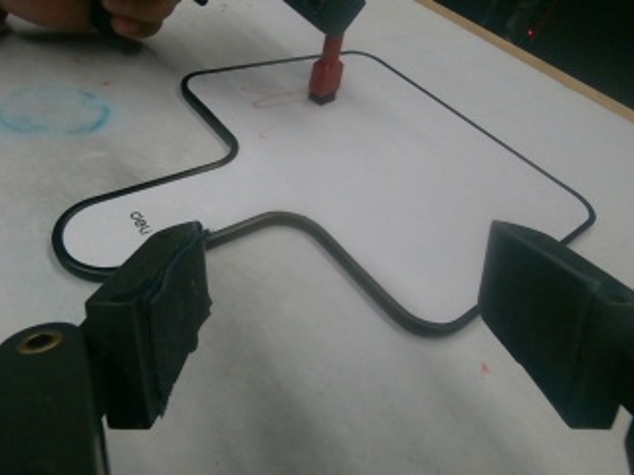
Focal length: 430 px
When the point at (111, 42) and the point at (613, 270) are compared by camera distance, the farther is the point at (111, 42).
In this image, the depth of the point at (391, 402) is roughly 142 millimetres.
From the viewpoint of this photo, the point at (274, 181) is 202 millimetres away.
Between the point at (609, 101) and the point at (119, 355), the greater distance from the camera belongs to the point at (609, 101).
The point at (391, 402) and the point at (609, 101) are 447 millimetres apart.
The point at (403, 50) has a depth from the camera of 363 millimetres.
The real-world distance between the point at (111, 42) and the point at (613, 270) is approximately 315 millimetres.
